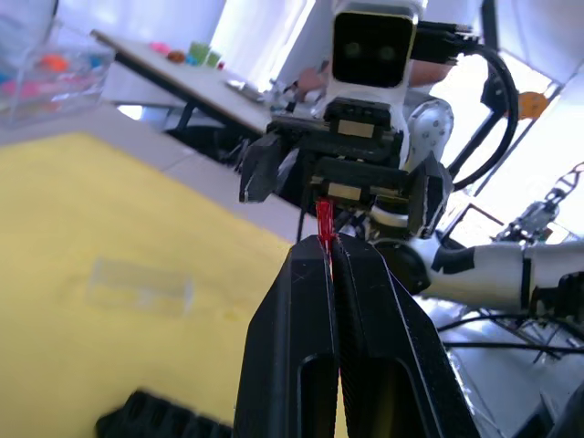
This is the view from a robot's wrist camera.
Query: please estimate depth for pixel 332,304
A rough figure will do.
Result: 64 millimeters
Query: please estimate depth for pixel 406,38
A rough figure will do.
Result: 175 millimeters
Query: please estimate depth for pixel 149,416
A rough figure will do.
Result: 217 millimeters
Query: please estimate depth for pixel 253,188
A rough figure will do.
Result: 183 millimeters
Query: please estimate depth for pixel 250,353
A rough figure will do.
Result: 59 millimeters
